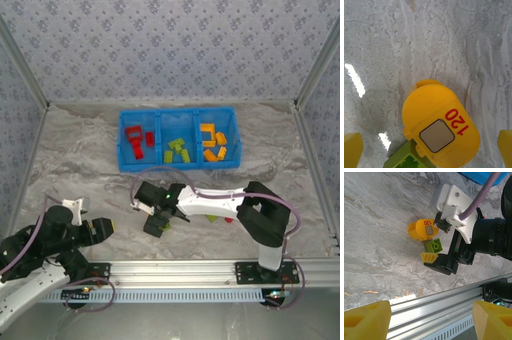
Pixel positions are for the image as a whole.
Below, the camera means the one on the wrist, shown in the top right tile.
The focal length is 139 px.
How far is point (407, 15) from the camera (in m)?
0.11
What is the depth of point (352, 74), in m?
0.11
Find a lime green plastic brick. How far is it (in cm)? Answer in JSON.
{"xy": [405, 161], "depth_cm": 10.6}
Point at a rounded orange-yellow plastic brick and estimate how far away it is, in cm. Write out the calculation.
Pixel: (438, 123)
Edge pixels: (414, 140), (464, 108)
Span in pixels = √((464 − 414)² + (140 − 108)²) = 59 px
Real span ≈ 3.8 cm
Depth = focal length × real span / span in pixels = 139 × 3.8 / 59 = 9.0 cm
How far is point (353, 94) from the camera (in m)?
0.11
